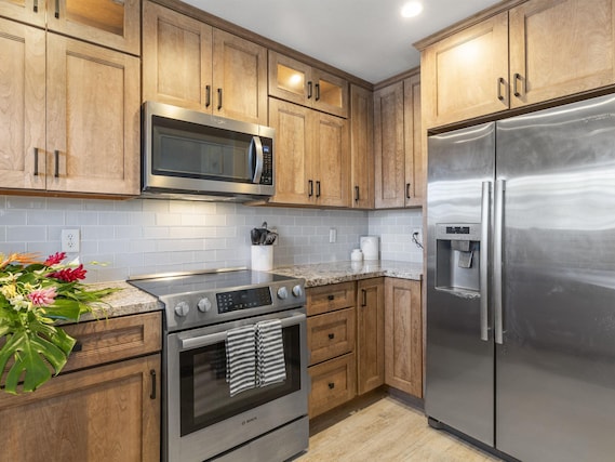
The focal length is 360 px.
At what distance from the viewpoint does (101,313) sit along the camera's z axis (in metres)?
1.36

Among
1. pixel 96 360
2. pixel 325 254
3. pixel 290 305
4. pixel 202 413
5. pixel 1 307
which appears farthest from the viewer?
pixel 325 254

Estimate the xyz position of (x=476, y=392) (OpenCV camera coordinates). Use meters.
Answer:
(0.93, 0.89, 2.03)

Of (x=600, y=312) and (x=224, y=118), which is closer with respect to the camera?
(x=600, y=312)

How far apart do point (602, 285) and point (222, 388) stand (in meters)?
1.74

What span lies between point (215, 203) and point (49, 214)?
937 millimetres

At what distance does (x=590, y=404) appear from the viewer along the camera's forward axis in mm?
1640

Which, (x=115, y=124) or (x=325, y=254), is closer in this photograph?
(x=115, y=124)

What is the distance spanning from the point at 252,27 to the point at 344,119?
3.12ft

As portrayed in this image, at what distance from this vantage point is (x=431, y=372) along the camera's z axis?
2.24 metres

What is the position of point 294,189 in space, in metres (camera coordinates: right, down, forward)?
(-0.09, -0.28, 2.44)

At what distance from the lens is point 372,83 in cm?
298

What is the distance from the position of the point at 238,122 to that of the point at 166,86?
16.3 inches

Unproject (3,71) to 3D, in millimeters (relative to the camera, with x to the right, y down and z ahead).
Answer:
(-1254, -656, 1438)

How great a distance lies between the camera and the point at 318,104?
2.60m

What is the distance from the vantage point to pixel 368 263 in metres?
3.02

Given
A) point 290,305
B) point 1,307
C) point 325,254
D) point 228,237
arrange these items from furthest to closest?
point 325,254
point 228,237
point 290,305
point 1,307

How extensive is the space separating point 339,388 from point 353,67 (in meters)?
2.26

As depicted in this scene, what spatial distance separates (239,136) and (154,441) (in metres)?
1.57

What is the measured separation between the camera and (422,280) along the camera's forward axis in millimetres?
2378

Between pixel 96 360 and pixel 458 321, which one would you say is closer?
pixel 96 360

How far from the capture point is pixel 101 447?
4.58 feet

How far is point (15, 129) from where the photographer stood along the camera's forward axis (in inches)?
57.6
